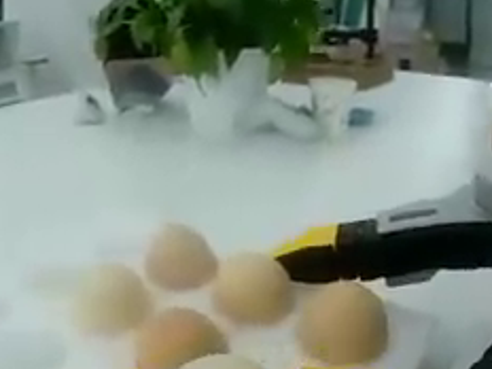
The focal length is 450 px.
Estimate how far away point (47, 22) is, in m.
3.196
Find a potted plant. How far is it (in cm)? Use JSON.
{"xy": [232, 20], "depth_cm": 60.6}
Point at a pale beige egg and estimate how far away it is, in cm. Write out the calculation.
Pixel: (251, 287)
Edge pixels: (213, 288), (291, 288)
Apparent span = 291 − 213 = 78 px
True span ≈ 3.9 cm
Distance from the camera = focal length × true span / apparent span = 450 × 3.9 / 78 = 22.5 cm
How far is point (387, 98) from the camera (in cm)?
98.5
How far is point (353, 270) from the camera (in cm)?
22.5
